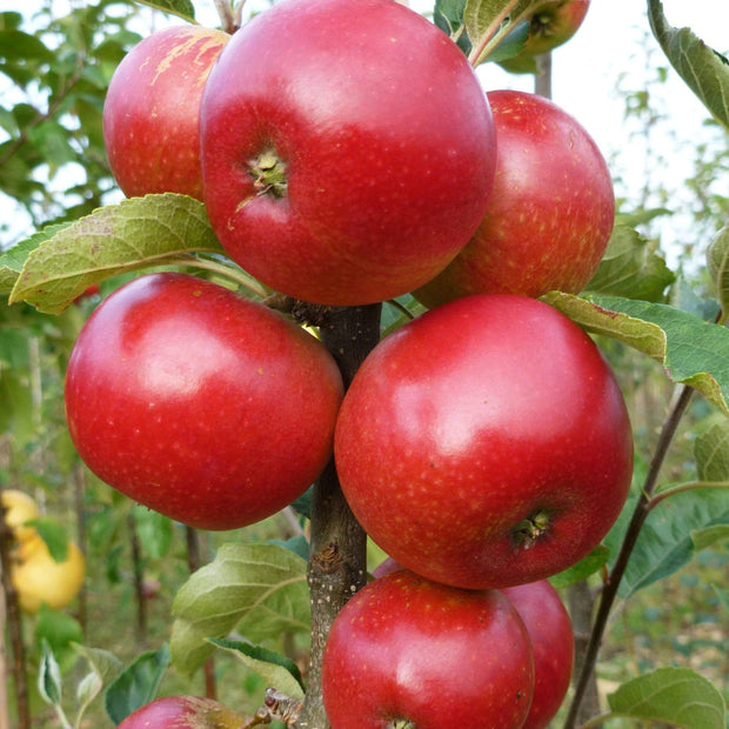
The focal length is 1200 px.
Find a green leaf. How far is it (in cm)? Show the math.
Pixel: (113, 247)
Endpoints: (12, 292), (205, 212)
Size in pixels = √((205 − 12)² + (292 − 212)²) = 209 px
Real size ≈ 5.7 cm
Depth = focal length × real size / size in pixels = 1200 × 5.7 / 209 = 32.7 cm
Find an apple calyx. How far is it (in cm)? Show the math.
Pixel: (268, 174)
Endpoints: (261, 152), (278, 199)
Size in pixels = √((278 − 261)² + (199 − 152)²) = 50 px
Real size ≈ 1.3 cm
Depth = focal length × real size / size in pixels = 1200 × 1.3 / 50 = 31.2 cm
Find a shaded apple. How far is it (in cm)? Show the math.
Pixel: (160, 111)
Endpoints: (141, 194), (179, 26)
Size in pixels = √((179 − 141)² + (194 − 26)²) = 172 px
Real size ≈ 5.0 cm
Depth = focal length × real size / size in pixels = 1200 × 5.0 / 172 = 34.9 cm
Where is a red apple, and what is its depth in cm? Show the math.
Pixel: (485, 442)
Endpoints: (341, 477), (623, 409)
Size in pixels = √((623 − 341)² + (477 − 409)²) = 290 px
Real size ≈ 7.7 cm
Depth = focal length × real size / size in pixels = 1200 × 7.7 / 290 = 31.9 cm
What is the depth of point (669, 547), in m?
0.51
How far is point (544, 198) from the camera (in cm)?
33.9
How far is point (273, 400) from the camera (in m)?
0.34
